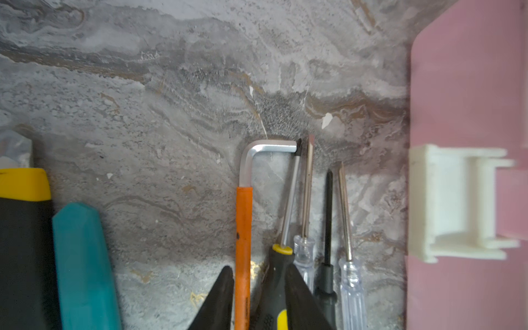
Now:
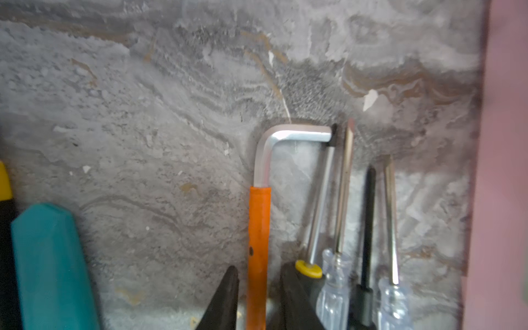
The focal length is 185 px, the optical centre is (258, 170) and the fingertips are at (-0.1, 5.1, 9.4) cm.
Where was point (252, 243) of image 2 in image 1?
[238, 230]
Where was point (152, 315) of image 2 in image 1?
[159, 292]
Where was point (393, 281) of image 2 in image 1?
[349, 258]
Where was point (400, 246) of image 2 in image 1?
[355, 232]
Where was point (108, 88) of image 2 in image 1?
[128, 114]
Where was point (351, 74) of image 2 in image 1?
[311, 102]
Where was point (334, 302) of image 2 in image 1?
[303, 274]
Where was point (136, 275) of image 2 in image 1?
[147, 259]
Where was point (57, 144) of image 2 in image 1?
[87, 156]
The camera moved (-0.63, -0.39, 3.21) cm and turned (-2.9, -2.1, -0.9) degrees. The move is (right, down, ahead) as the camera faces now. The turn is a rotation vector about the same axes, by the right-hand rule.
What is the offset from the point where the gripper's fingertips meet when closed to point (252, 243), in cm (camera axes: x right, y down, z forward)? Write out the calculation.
In image 1: (238, 230)
Lens distortion: small
Corrected for the turn = (238, 230) rotated by (2.9, 2.1, 0.9) degrees = (244, 219)
Parallax in y = 219 - 243 = -24 px
Pixels from centre = 219 - 170 = 49 px
Depth = (focal length × move down - pixels from centre × move ahead) / parallax = (185 × (-0.39) - 49 × 3.21) / (-24) = (-72.15 - 157.29) / (-24) = -229.44 / (-24) = 9.6 cm
Right of the camera ≈ -0.3 cm
Down from the camera ≈ 3.5 cm
From the fingertips = (right, down, depth) - fingertips = (-0.3, 3.5, 9.6) - (-0.1, 5.1, 9.4) = (-0.2, -1.6, 0.2) cm
Between the fingers? maybe
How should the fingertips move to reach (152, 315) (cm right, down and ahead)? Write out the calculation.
In image 1: (159, 292)
Lens distortion: small
Corrected for the turn = (159, 292) rotated by (2.9, 2.1, 0.9) degrees = (169, 276)
Parallax in y = 276 - 315 = -39 px
Pixels from centre = 276 - 170 = 106 px
Depth = (focal length × move down - pixels from centre × move ahead) / parallax = (185 × (-0.39) - 106 × 3.21) / (-39) = (-72.15 - 340.26) / (-39) = -412.41 / (-39) = 10.6 cm
Right of the camera ≈ -6.1 cm
Down from the camera ≈ 7.8 cm
From the fingertips = (right, down, depth) - fingertips = (-6.1, 7.8, 10.6) - (-0.1, 5.1, 9.4) = (-6.0, 2.7, 1.2) cm
Between the fingers? no
